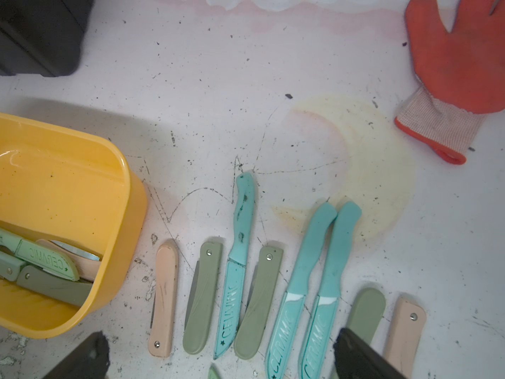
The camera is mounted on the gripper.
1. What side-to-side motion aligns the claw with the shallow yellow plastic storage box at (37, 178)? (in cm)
left: 22.0 centimeters
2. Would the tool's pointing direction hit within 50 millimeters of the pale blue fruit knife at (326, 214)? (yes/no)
no
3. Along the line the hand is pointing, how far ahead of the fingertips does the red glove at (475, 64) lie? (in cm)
approx. 20.4 centimeters
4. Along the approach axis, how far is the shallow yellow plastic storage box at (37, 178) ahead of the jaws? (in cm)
approx. 21.0 centimeters
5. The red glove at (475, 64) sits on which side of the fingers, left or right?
right
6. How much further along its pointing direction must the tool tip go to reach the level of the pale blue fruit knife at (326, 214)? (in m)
approx. 0.142 meters
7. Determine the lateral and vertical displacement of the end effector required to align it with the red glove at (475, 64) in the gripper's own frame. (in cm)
right: 24.7 centimeters, up: 10.2 centimeters
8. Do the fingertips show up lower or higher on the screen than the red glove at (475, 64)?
lower
